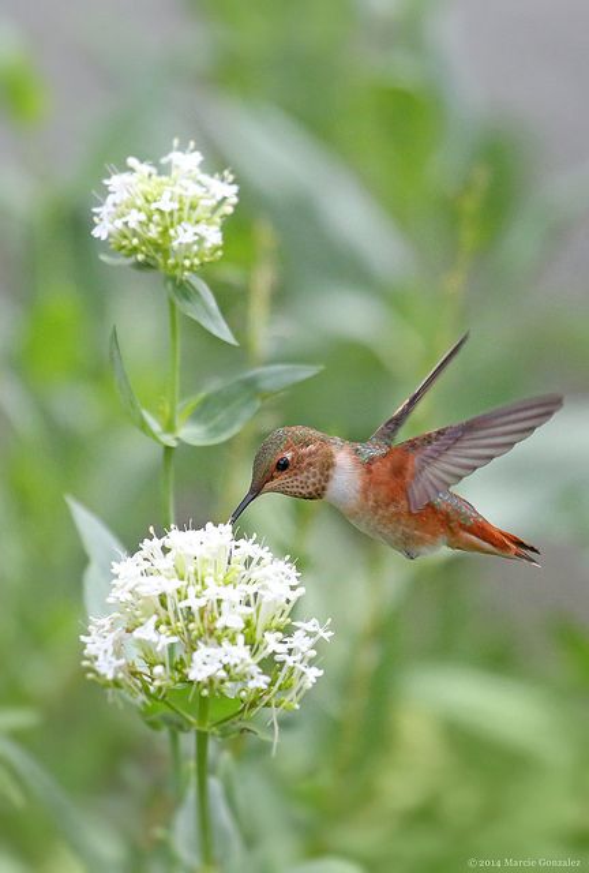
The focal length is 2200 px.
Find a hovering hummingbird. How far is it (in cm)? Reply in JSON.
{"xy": [402, 474], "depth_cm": 57.1}
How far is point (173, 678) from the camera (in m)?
0.541
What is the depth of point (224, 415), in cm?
58.1
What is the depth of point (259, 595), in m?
0.552
